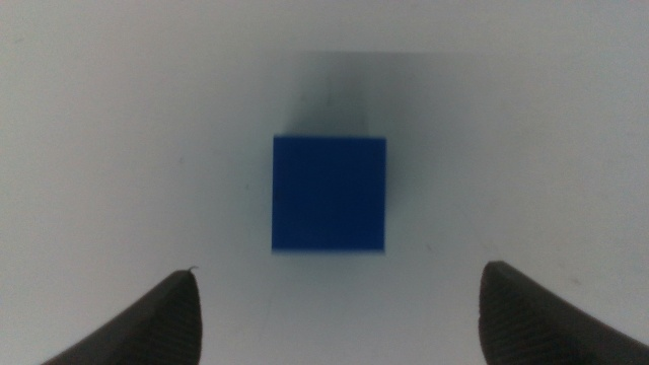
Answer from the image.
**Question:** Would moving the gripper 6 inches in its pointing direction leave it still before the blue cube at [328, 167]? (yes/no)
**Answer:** no

